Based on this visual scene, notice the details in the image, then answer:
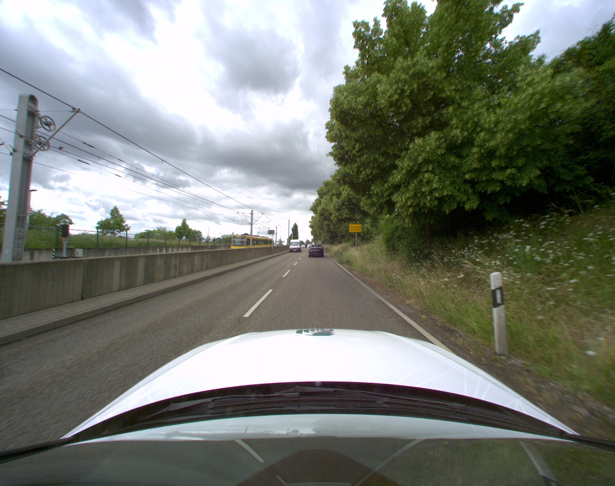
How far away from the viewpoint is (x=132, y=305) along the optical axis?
231 inches

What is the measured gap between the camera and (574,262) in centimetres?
466

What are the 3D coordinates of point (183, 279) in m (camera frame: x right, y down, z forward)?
(-5.18, 1.51, 9.26)

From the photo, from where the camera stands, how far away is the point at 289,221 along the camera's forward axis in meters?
55.9

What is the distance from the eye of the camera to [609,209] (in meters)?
5.86

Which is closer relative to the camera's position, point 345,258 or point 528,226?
point 528,226

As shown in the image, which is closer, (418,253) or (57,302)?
(57,302)

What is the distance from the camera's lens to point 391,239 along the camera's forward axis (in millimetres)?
14744

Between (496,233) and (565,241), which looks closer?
(565,241)

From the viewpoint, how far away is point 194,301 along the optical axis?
629cm

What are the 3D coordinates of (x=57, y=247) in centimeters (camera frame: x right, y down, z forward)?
(-1498, 32, 1355)

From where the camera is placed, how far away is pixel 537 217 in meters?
8.02

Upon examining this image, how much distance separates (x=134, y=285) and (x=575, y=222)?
42.6ft

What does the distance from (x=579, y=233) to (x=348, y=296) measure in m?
5.74

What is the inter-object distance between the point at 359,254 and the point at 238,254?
9233 mm

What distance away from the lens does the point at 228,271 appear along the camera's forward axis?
1313 cm

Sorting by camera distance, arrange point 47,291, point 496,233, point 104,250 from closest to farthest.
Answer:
1. point 47,291
2. point 496,233
3. point 104,250

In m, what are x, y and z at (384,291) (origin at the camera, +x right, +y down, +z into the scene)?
(2.30, 1.54, 7.29)

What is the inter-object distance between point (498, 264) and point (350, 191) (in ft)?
20.5

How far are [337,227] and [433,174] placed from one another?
18.6 metres

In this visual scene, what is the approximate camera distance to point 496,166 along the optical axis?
238 inches

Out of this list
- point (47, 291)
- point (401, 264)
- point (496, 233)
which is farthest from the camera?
point (401, 264)

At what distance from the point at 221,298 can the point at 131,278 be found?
11.0 ft
